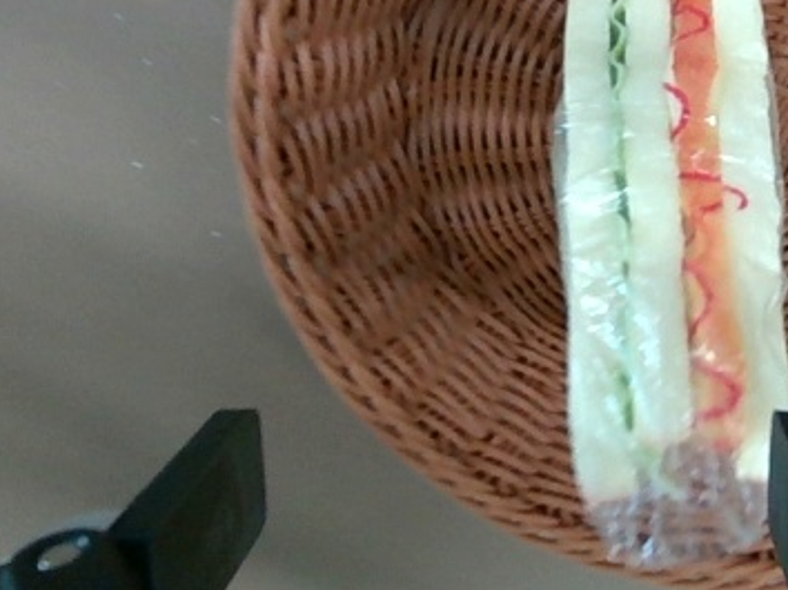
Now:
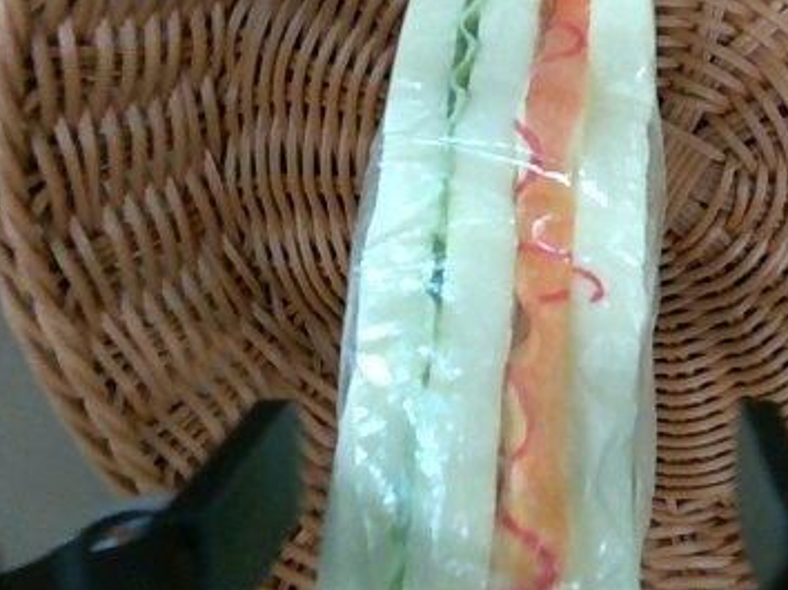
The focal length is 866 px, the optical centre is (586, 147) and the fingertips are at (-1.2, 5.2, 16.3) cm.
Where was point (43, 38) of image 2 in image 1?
[289, 57]
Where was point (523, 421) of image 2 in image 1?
[701, 294]
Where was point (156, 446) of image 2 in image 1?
[383, 371]
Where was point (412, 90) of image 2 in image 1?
[582, 68]
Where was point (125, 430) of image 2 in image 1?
[361, 358]
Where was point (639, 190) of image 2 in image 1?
[765, 126]
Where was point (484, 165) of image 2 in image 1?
[647, 118]
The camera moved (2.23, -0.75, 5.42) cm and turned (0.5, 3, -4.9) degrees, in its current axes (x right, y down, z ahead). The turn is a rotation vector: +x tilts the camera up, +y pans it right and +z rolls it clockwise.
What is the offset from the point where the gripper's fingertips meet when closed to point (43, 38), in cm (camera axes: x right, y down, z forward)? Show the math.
In image 1: (289, 57)
Lens distortion: small
With the camera's turn undone = (289, 57) rotated by (-0.5, -3, 4.9) degrees = (246, 36)
Parallax in x = 246 - 43 = 203 px
Pixels from centre = 246 - 586 = -340 px
Depth = (focal length * move right - pixels from centre * move ahead) / parallax = (866 * 2.23 - (-340) * 5.42) / 203 = (1931.18 - (-1842.8)) / 203 = 3773.98 / 203 = 18.6 cm
Right of the camera = (x - centre x) * depth / focal length = (43 - 586) * 18.6 / 866 = -11.7 cm
Down from the camera = (y - centre y) * depth / focal length = (38 - 147) * 18.6 / 866 = -2.3 cm
Offset = (right, down, depth) - fingertips = (-11.7, -2.3, 18.6) - (-1.2, 5.2, 16.3) = (-10.5, -7.5, 2.3) cm
Between the fingers? no
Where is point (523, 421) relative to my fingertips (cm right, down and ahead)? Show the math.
In image 1: (701, 294)
Lens distortion: small
With the camera's turn undone = (701, 294) rotated by (-0.5, -3, 4.9) degrees = (642, 308)
Parallax in x = 642 - 523 = 119 px
Pixels from centre = 642 - 586 = 56 px
Depth = (focal length * move right - pixels from centre * move ahead) / parallax = (866 * 2.23 - 56 * 5.42) / 119 = (1931.18 - 303.52) / 119 = 1627.66 / 119 = 13.7 cm
Right of the camera = (x - centre x) * depth / focal length = (523 - 586) * 13.7 / 866 = -1.0 cm
Down from the camera = (y - centre y) * depth / focal length = (421 - 147) * 13.7 / 866 = 4.3 cm
Offset = (right, down, depth) - fingertips = (-1.0, 4.3, 13.7) - (-1.2, 5.2, 16.3) = (0.2, -0.9, -2.6) cm
Between the fingers? maybe
